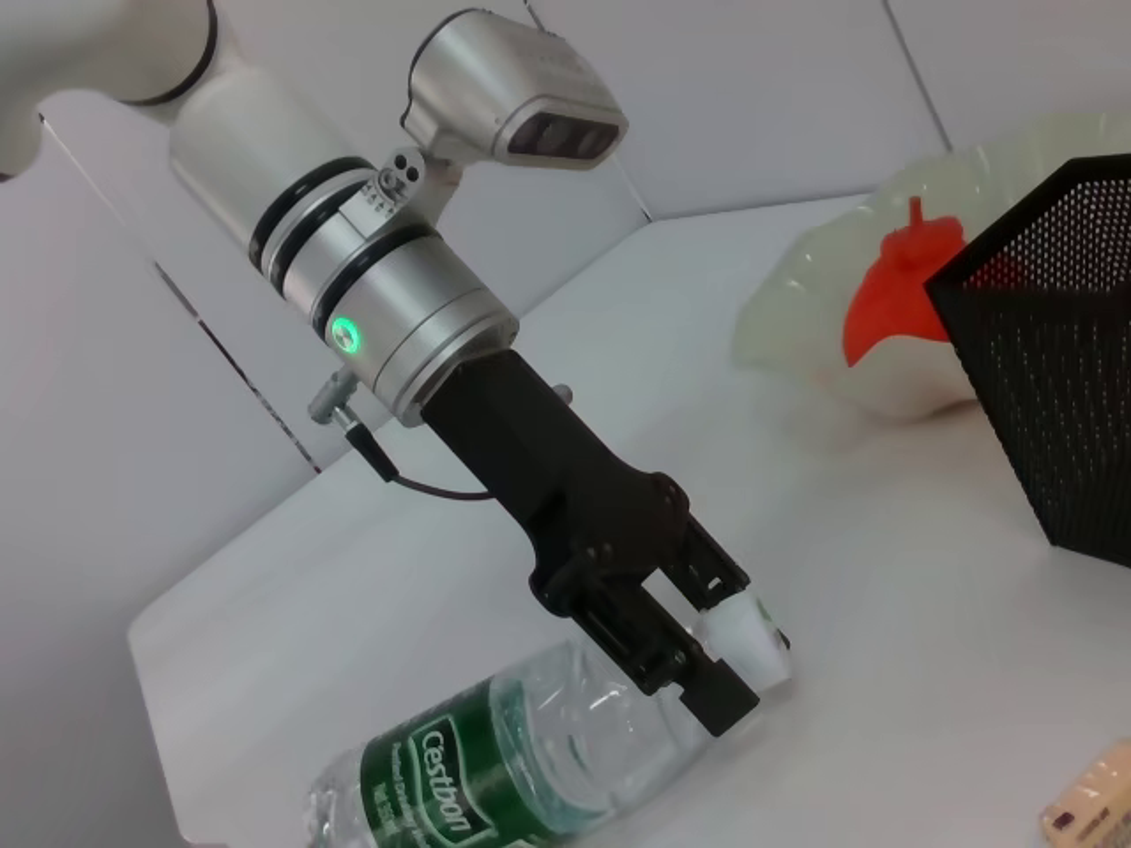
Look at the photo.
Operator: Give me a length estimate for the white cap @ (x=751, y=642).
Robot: My estimate is 1.2 inches.
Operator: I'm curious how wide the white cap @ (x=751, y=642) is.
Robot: Close to 0.8 inches.
